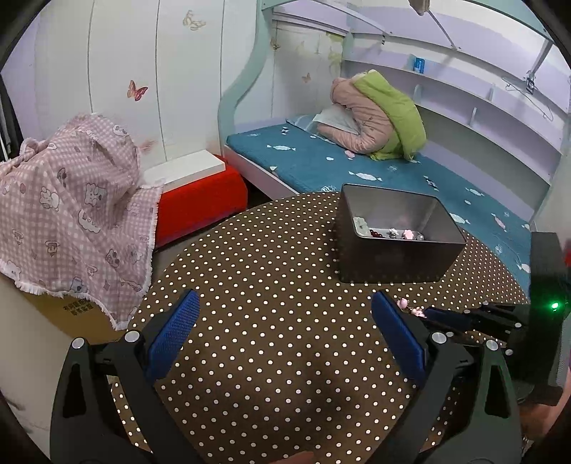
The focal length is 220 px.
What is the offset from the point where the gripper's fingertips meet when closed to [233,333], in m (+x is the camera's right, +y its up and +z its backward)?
(-0.047, -0.060, -0.049)

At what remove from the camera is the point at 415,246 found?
0.185 m

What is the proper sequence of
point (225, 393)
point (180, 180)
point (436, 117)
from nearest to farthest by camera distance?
point (225, 393) → point (180, 180) → point (436, 117)

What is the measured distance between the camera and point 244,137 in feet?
4.340

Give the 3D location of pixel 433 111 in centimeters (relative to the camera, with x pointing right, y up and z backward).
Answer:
(102.0, 81.8, -109.3)

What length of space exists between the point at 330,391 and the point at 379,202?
0.224 metres

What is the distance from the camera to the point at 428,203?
0.255 meters

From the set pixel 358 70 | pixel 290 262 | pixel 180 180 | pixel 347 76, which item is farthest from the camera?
pixel 347 76

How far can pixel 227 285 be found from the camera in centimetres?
21.9

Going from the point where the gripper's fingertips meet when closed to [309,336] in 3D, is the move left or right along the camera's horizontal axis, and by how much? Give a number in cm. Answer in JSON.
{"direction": "right", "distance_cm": 2.2}

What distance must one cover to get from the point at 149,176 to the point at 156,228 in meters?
0.311

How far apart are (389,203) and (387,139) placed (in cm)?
108.2

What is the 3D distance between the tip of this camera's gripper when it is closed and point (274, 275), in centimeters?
10.4

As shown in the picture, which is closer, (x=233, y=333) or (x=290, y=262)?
(x=233, y=333)

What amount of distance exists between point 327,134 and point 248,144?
51.8 cm

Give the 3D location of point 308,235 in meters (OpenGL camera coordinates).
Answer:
(0.029, -0.008, -0.281)

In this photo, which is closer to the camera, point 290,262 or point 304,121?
point 290,262

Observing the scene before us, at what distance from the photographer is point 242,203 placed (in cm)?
131.6

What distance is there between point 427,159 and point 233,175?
137.6cm

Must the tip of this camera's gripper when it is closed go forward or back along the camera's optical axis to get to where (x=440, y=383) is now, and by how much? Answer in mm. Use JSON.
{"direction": "back", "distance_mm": 90}

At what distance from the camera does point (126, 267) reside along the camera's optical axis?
0.585 meters

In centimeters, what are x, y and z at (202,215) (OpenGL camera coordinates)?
(-46.6, 7.9, -116.8)

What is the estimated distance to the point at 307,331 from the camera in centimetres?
18.5

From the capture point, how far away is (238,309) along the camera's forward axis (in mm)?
199

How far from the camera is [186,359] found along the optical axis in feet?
0.503

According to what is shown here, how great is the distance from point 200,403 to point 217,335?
68mm

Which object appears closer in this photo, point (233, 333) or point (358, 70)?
point (233, 333)
